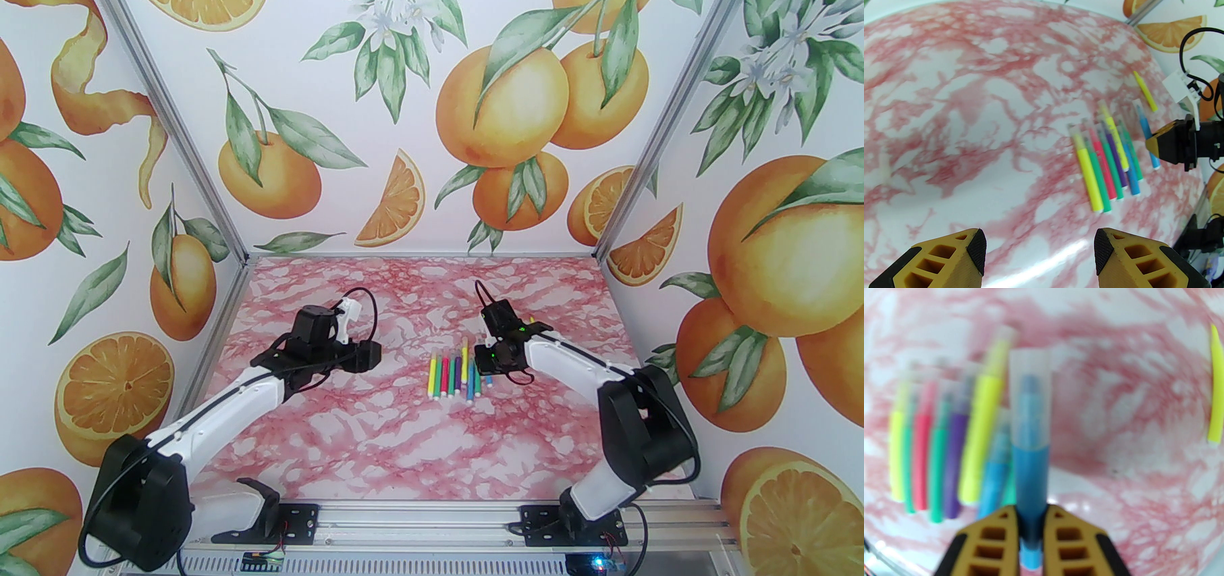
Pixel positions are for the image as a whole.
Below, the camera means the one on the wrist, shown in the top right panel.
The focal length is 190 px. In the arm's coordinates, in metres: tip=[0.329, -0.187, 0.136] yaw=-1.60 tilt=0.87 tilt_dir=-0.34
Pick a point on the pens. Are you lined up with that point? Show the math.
Pens: pixel (1109, 160)
Spot straight below the gripper: (991, 219)
Offset right in the picture ≈ 0.175 m
Offset up in the picture ≈ 0.084 m
Picture right, in the arm's axes = (cos(yaw), sin(yaw)) = (cos(-1.60), sin(-1.60)) = (-0.029, -1.000)
Picture up, in the arm's axes = (-sin(yaw), cos(yaw)) = (1.000, -0.029)
Move = offset right * picture right + offset up * picture up = 0.175 * (-0.029, -1.000) + 0.084 * (1.000, -0.029) = (0.079, -0.177) m
Target = tip + move = (0.329, -0.187) + (0.079, -0.177) = (0.408, -0.364) m
Distance to move = sqrt(0.079^2 + (-0.177)^2) = 0.194 m
Lined up (within 0.02 m)? 0.194 >= 0.02, so no
